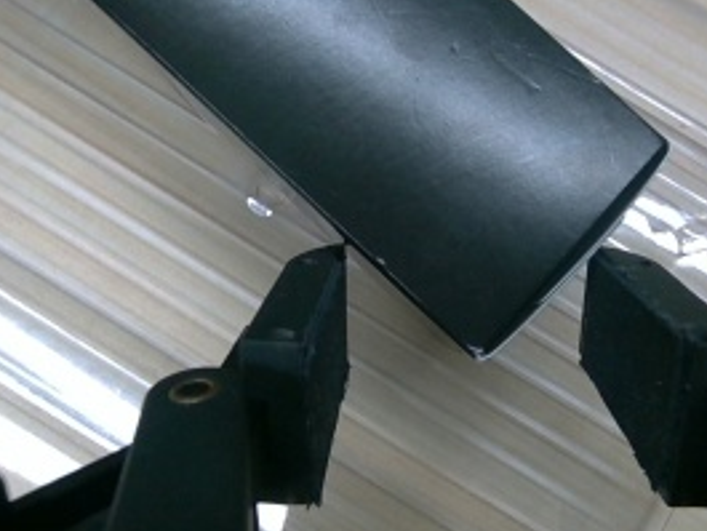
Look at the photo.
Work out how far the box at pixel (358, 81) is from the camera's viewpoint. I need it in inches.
Maybe 4.6 in.
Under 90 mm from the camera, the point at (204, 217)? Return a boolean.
False
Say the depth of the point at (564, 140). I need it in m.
Estimated at 0.112 m.
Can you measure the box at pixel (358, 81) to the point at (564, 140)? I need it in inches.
My estimate is 1.7 in.
